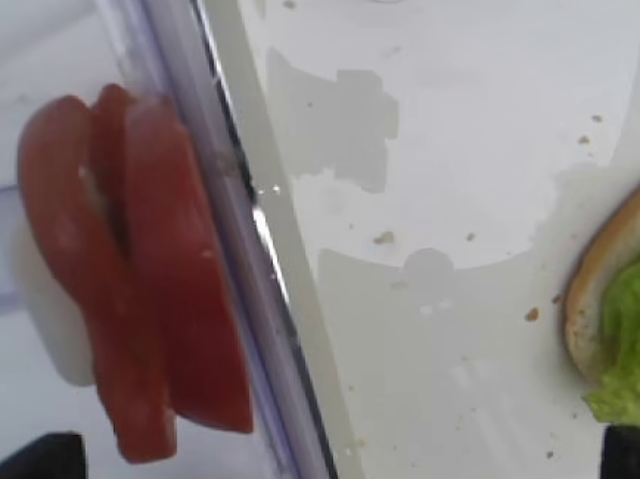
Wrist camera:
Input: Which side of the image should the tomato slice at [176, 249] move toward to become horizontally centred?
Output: Right
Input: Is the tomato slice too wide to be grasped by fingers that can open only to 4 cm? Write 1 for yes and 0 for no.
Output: 0
